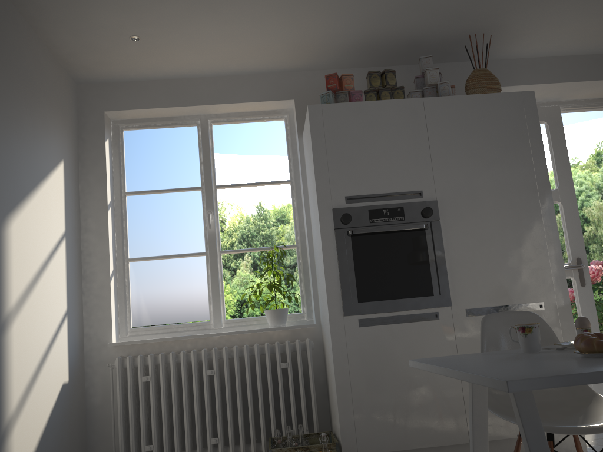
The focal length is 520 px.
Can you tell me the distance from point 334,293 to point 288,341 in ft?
1.68

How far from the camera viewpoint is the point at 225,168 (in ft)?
40.3

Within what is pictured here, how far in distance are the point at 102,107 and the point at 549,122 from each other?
3295 mm

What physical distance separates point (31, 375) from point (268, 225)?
32.8ft

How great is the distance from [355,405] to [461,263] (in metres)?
0.99

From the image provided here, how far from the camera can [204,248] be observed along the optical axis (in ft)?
11.8

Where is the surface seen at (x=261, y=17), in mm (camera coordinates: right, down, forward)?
(-226, -1302, 2972)

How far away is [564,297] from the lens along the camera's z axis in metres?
2.96

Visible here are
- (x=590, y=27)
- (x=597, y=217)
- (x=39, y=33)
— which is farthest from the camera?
(x=597, y=217)

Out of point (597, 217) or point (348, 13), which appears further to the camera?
point (597, 217)

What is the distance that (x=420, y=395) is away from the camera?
2826 millimetres

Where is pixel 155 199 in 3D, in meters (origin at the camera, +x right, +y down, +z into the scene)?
(-1.02, -0.33, 3.62)

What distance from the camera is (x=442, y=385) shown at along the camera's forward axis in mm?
2840

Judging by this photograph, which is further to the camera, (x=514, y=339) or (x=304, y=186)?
(x=304, y=186)

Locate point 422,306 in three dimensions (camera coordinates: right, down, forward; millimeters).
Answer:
(670, 332, 2889)

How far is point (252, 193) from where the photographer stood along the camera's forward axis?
12437 millimetres

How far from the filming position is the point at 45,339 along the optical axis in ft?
8.91

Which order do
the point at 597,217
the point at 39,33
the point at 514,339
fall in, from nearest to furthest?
the point at 514,339 < the point at 39,33 < the point at 597,217

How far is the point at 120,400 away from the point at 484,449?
2.18 m

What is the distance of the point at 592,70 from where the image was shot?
3760mm

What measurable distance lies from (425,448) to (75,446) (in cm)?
198

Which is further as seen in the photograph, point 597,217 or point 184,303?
point 597,217

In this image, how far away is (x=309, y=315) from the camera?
3524 mm
